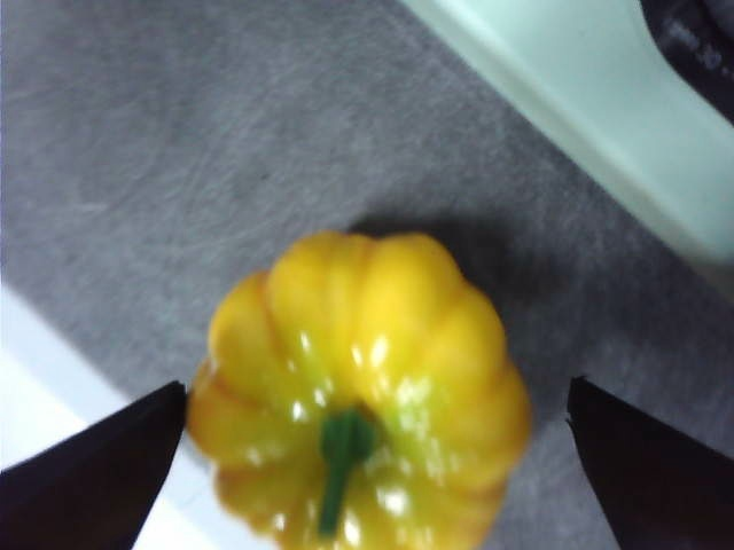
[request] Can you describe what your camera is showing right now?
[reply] I see a shiny yellow-orange toy pumpkin with a green stem on a grey surface, with my dark gripper fingers on either side and part of a pale green object at the upper right.
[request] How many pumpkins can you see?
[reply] I can see one pumpkin.
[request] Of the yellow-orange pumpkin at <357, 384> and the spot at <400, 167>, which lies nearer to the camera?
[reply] yellow-orange pumpkin at <357, 384>
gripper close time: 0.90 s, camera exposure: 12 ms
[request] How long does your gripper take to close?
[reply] My gripper takes 0.90 s to close.
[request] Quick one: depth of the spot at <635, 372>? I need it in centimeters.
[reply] 15.0
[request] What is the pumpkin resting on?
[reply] The pumpkin is resting on a grey surface.
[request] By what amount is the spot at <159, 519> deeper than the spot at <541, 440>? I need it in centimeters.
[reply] 2.4
